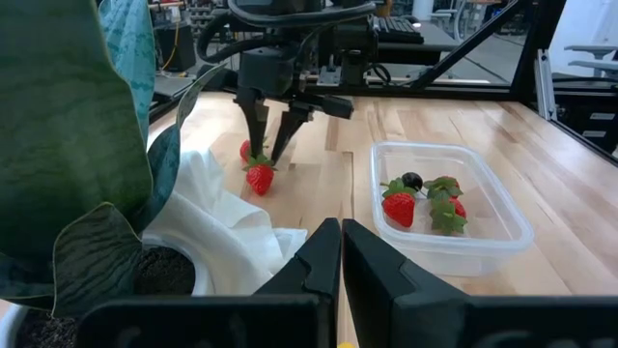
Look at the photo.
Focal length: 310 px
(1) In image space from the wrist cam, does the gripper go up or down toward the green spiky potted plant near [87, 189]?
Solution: up
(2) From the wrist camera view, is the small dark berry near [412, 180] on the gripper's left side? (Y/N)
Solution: N
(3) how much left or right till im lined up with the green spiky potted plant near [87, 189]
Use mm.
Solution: left by 91
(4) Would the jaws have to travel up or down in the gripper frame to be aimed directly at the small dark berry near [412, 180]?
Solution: down
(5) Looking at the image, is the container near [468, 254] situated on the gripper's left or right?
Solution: right
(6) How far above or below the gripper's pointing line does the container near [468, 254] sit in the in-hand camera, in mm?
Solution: down by 96
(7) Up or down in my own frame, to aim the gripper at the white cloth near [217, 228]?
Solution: down
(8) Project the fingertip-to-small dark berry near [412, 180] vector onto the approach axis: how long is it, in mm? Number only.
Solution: 262
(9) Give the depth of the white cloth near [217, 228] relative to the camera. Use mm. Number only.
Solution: 191
